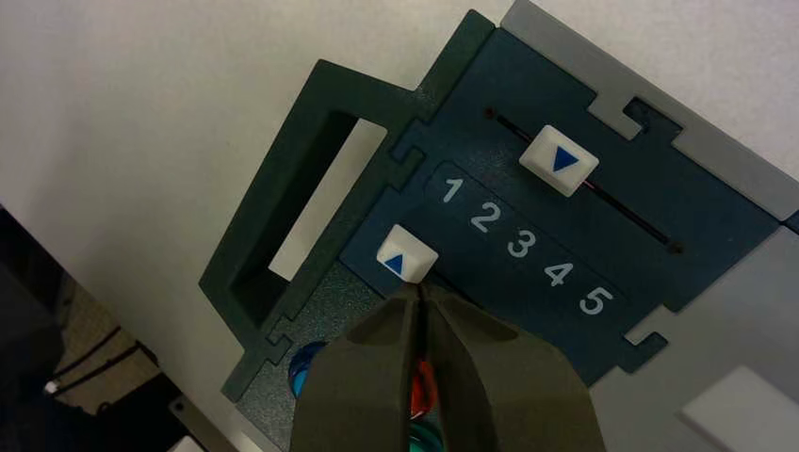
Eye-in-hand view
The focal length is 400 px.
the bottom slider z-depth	5.5 inches
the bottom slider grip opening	0.8 inches
